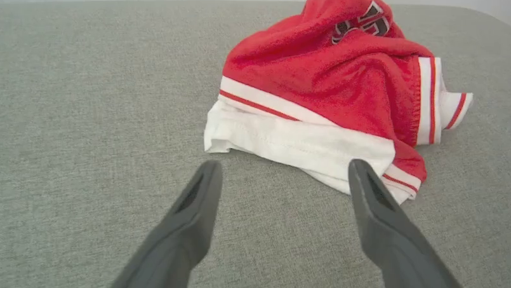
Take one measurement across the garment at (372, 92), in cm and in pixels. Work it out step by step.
True span ≈ 18.2 cm
Endpoints: (231, 50), (461, 119)
Span in pixels = √((461 - 231)² + (119 - 50)²) = 240 px
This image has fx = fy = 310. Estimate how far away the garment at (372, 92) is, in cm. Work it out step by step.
Depth = focal length · true span / span in pixels = 310 · 18.2 / 240 = 23.5 cm
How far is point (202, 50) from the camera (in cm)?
30.7
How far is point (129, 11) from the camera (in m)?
0.352
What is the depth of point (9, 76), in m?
0.243
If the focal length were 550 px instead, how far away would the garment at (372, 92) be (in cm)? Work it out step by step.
Depth = focal length · true span / span in pixels = 550 · 18.2 / 240 = 41.7 cm
